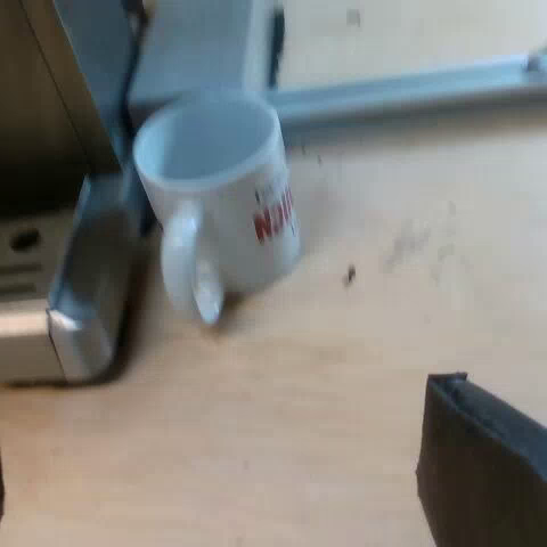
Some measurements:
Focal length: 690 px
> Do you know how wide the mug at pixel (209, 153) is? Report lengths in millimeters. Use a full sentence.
The real width of the mug at pixel (209, 153) is roughly 71 millimeters.
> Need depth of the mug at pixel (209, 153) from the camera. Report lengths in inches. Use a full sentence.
The z-distance from the camera to the mug at pixel (209, 153) is 15.8 inches.
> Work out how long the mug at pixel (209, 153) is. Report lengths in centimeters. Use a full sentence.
At full length, the mug at pixel (209, 153) measures close to 11.3 centimeters.
